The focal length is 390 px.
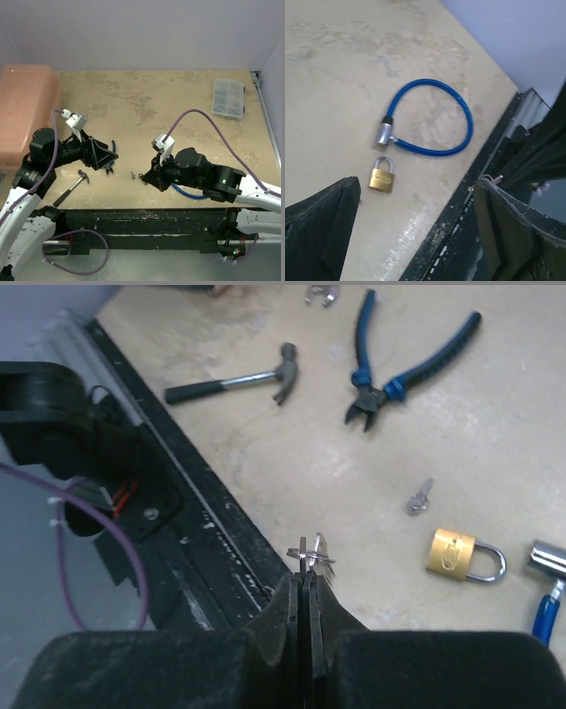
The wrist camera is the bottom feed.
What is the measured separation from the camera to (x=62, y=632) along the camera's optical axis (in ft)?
1.42

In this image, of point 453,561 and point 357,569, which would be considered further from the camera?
point 357,569

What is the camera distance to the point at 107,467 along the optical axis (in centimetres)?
40.9

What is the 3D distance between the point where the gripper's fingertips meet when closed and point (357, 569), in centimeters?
19.8

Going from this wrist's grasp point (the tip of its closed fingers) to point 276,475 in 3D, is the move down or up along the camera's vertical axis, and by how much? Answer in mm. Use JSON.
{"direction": "up", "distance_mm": 50}

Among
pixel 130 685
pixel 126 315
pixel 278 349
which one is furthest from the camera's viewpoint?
pixel 126 315

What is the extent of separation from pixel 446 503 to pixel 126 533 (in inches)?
13.04

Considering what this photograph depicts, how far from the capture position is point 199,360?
0.47m

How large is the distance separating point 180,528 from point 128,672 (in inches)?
15.48

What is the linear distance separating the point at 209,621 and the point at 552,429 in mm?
347

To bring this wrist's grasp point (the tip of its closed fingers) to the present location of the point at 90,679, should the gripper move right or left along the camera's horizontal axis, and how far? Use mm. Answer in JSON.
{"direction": "left", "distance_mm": 25}

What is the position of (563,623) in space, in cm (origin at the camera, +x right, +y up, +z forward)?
(20.6, -9.2, 26.4)

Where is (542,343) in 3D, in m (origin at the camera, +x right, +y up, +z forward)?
(0.227, 0.135, 0.319)

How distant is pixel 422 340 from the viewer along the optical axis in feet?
1.19

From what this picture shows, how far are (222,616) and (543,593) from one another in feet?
0.90

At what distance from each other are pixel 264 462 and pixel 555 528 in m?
0.27

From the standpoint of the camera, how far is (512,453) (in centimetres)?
30.6

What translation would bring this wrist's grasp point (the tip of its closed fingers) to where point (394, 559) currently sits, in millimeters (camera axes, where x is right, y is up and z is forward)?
(87, -25, 175)

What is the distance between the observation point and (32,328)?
0.59 m

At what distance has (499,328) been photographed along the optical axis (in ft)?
1.10

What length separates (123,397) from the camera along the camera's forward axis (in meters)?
0.50

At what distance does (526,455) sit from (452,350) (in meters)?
0.11

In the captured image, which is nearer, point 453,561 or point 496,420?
point 453,561

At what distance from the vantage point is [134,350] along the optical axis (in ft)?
1.70

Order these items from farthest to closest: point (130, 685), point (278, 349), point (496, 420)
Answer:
point (278, 349) → point (496, 420) → point (130, 685)

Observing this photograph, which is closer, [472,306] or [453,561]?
[453,561]

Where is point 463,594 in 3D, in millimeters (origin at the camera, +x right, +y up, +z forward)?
(144, -78, 295)
